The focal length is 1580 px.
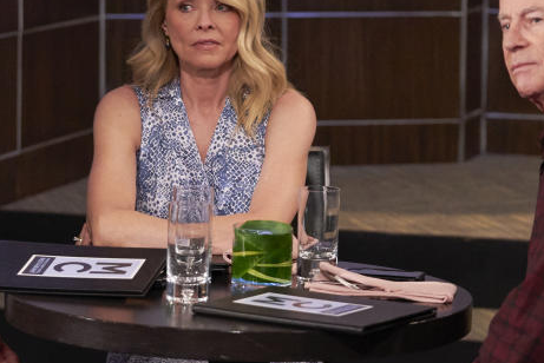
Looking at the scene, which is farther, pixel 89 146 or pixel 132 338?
pixel 89 146

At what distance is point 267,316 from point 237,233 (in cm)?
33

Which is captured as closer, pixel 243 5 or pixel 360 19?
pixel 243 5

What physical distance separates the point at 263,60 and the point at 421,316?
1140 mm

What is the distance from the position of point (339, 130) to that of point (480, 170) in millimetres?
648

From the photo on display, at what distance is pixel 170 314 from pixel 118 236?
75 cm

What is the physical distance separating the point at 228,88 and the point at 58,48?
2666mm

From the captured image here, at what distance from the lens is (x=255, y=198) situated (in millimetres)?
3507

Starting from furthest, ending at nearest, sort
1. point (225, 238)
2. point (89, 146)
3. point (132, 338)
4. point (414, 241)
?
point (89, 146)
point (414, 241)
point (225, 238)
point (132, 338)

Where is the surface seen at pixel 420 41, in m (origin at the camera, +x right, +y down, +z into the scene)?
(0.66, -0.62, 7.07)

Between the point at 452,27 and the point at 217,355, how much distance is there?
475 centimetres

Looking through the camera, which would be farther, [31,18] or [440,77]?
[440,77]

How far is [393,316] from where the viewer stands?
2.59 meters

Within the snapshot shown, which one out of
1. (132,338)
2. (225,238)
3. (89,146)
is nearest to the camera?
(132,338)

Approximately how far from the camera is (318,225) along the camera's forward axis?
9.75 feet

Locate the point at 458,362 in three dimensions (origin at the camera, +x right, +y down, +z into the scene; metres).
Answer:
(0.59, 0.57, 5.04)

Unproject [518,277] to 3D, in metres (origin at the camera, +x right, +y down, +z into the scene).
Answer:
(0.83, 0.32, 5.38)

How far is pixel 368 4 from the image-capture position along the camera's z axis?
276 inches

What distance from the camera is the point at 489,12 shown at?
24.2 feet

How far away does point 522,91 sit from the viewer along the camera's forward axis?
9.26ft

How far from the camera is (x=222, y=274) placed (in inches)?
118

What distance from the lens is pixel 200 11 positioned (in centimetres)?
358

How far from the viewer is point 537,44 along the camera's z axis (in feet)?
9.05
